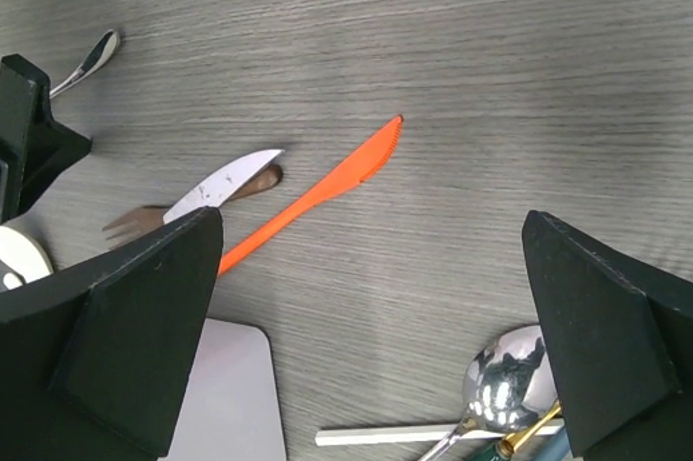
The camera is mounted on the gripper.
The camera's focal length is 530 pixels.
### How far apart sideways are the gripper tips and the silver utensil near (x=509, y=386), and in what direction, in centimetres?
Around 5.9 cm right.

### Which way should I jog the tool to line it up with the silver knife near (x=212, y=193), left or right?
Pretty sure it's left.

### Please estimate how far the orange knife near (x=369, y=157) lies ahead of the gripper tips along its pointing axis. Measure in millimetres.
Something like 75 mm.

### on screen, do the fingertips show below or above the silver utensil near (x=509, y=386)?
The fingertips appear above the silver utensil near (x=509, y=386) in the shot.

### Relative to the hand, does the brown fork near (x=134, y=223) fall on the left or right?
left

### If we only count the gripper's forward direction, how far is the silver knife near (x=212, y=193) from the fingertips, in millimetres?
87 mm.

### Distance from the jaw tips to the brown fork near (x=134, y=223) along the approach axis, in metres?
0.103 m along the approach axis.

